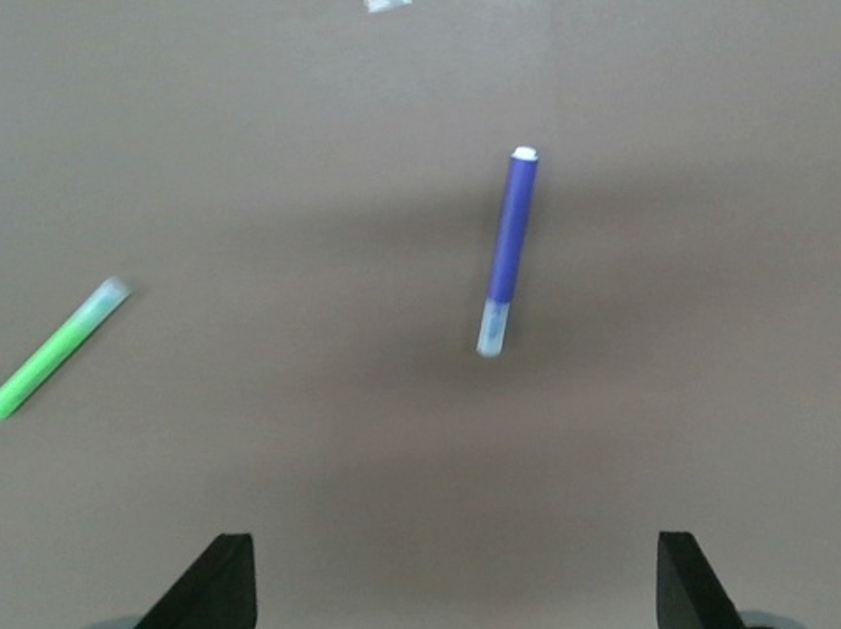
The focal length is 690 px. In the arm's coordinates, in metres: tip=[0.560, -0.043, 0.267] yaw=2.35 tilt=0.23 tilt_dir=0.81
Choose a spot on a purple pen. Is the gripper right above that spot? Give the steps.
Purple pen: pixel (508, 252)
Going straight down, the gripper lands at: (480, 249)
Gap right in the picture ≈ 0.018 m
Gap up in the picture ≈ -0.001 m
Picture right, in the arm's axes = (cos(yaw), sin(yaw)) = (cos(2.35), sin(2.35)) = (-0.703, 0.711)
Picture up, in the arm's axes = (-sin(yaw), cos(yaw)) = (-0.711, -0.703)
Move = gap right × picture right + gap up × picture up = 0.018 × (-0.703, 0.711) + (-0.001) × (-0.711, -0.703) = (-0.012, 0.014) m
Goal = tip + move = (0.560, -0.043) + (-0.012, 0.014) = (0.548, -0.029) m
Length of the move = √((-0.012)² + 0.014²) = 0.018 m
Lined up (within 0.02 m)? 0.018 < 0.02, so yes
